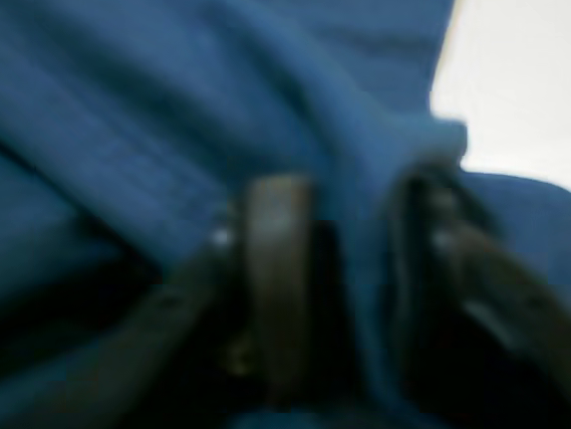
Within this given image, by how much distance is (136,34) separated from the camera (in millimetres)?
139

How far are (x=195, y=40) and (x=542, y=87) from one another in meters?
0.11

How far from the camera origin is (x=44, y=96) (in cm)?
13.4

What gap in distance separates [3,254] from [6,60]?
0.05 meters

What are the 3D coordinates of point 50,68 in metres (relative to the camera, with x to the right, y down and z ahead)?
(-0.053, -0.033, 0.137)

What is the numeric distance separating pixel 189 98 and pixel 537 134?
0.11 meters

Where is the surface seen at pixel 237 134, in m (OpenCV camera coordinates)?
(-0.010, -0.018, 0.130)

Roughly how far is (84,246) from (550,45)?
6.33 inches

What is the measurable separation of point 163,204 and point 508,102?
0.12 m

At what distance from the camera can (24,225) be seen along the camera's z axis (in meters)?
0.12

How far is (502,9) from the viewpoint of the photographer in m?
0.19

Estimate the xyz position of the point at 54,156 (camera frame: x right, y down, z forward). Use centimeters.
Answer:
(-4.9, -1.2, 12.8)

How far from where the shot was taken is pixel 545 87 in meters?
0.18

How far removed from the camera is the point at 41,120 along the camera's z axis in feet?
0.43

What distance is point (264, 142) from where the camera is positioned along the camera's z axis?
13.0 centimetres

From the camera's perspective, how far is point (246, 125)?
0.13 meters

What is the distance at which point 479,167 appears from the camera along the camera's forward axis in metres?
0.16

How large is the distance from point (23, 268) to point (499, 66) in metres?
0.15
